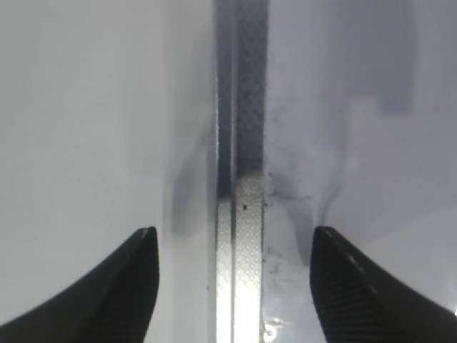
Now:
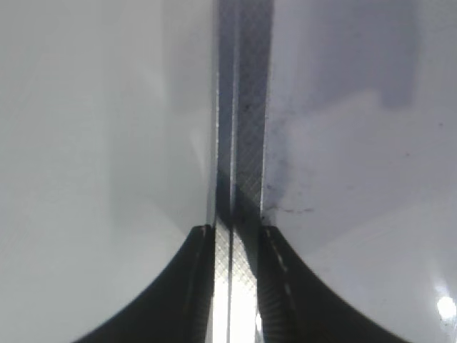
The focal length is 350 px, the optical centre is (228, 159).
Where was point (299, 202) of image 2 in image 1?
[297, 189]
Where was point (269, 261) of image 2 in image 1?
on the gripper
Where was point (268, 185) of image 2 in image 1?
[269, 172]
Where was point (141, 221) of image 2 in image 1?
[153, 207]
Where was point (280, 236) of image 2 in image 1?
on the gripper
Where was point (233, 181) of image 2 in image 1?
[233, 168]
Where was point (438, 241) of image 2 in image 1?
[430, 227]
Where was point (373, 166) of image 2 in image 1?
[365, 155]
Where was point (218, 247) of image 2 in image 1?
[220, 233]
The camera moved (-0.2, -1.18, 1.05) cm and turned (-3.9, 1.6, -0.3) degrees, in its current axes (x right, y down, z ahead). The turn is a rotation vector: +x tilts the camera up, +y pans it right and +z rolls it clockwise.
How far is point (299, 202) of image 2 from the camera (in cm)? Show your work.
Match in image 1: (297, 189)
Lens distortion: small
Without the rotation = (297, 189) rotated by (3.9, -1.6, 0.3) degrees = (287, 165)
Shift in y = 165 − 202 = -37 px
Pixels from centre = 165 − 159 = 6 px
Depth = (focal length × move down − pixels from centre × move ahead) ÷ shift = (350 × (-1.18) − 6 × 1.05) ÷ (-37) = (-413 − 6.3) ÷ (-37) = -419.3 ÷ (-37) = 11.3 cm
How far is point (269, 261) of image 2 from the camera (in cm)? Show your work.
Match in image 1: it moves with the camera, so can't triangulate
Depth by eye ≈ 9.3 cm
